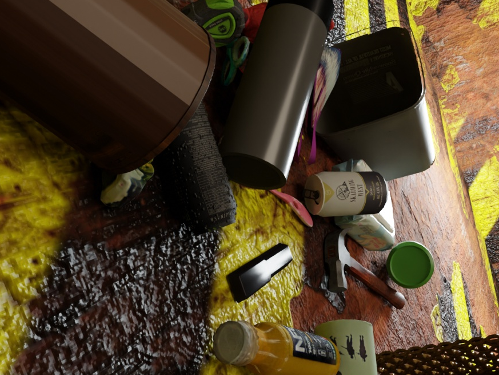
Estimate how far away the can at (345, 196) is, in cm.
76.7
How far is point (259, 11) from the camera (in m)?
0.691
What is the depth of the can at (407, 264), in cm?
98.6
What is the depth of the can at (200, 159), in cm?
49.6
